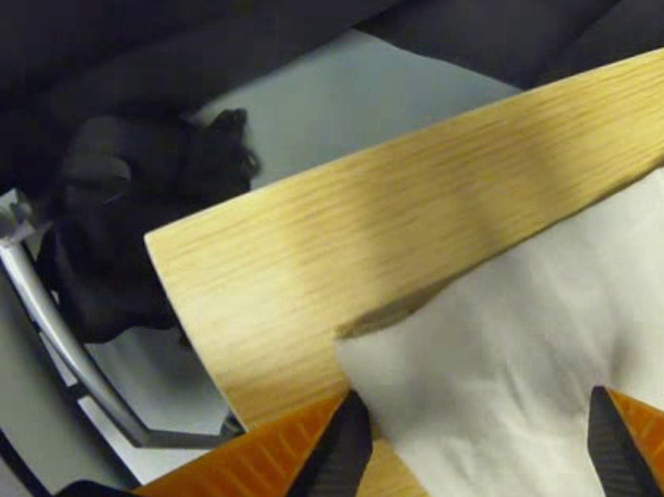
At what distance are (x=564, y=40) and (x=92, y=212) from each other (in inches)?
29.79

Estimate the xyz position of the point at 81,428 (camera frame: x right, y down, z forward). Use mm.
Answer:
(-268, 207, 444)

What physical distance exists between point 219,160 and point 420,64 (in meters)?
0.452

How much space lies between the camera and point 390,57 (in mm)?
928

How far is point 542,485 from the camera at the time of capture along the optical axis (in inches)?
6.40

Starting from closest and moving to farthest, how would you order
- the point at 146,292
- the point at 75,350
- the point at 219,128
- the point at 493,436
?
the point at 493,436, the point at 75,350, the point at 146,292, the point at 219,128

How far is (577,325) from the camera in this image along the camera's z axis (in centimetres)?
17.0

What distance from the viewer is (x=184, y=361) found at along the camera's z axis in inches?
37.50

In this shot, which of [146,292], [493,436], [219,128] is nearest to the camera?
[493,436]

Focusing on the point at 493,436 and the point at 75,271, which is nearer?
the point at 493,436

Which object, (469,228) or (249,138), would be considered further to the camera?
(249,138)

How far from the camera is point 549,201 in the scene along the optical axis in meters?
0.180

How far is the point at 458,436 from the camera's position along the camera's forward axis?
0.537 feet

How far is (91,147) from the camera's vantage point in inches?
22.57

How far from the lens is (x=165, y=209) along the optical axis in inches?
25.59

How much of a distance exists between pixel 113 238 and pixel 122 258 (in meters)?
0.030

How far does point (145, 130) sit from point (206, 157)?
0.490 ft

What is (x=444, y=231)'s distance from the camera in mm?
179

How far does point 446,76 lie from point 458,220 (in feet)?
2.809

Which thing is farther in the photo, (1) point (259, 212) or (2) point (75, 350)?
(2) point (75, 350)

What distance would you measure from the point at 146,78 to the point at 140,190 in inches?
10.39

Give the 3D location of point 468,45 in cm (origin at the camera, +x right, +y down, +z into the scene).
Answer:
(23.3, -42.0, 82.7)

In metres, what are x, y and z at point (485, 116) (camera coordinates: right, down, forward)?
(0.058, -0.058, 0.183)
